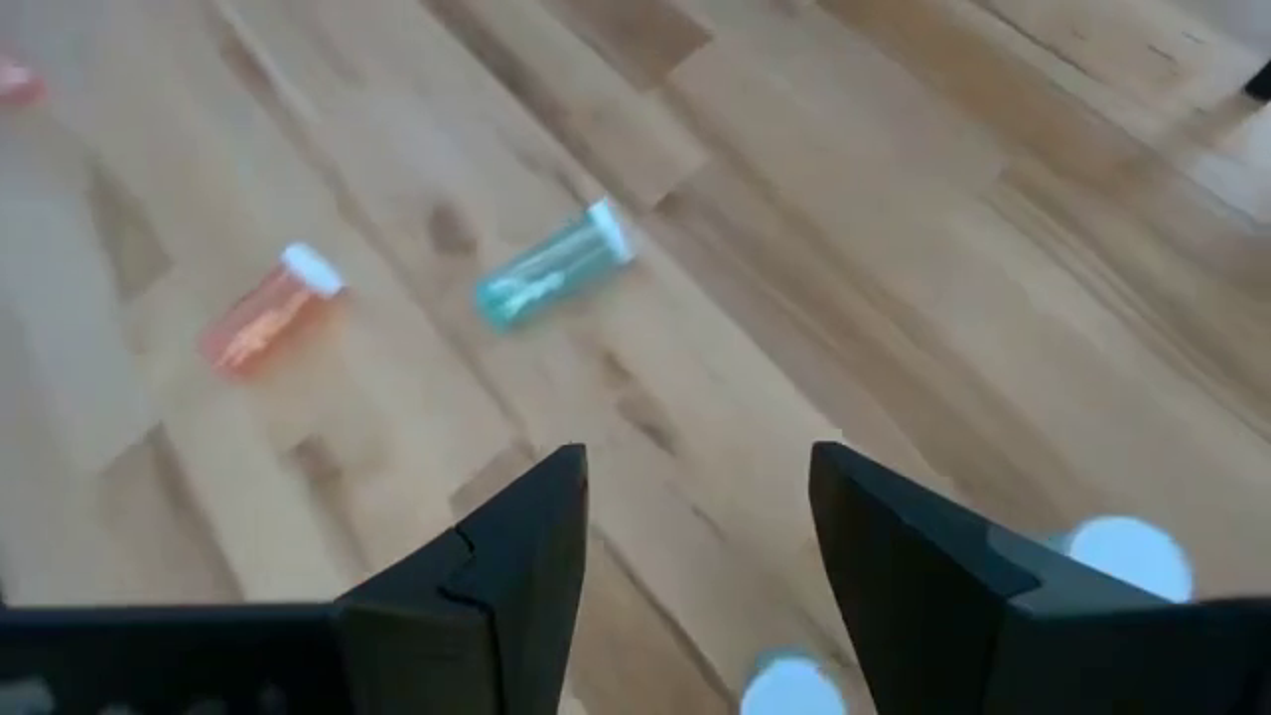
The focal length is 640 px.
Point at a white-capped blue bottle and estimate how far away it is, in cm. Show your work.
Location: (580, 257)
Edges: (484, 318), (620, 228)
Span in the image = √((620 - 484)² + (318 - 228)²) = 163 px
Physical span ≈ 7.0 cm
Depth = focal length · physical span / span in the image = 640 · 7.0 / 163 = 27.5 cm
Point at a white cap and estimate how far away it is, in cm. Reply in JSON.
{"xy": [1119, 545], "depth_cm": 15.5}
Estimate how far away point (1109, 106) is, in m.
0.255
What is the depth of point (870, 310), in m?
0.248
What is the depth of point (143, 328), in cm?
30.6
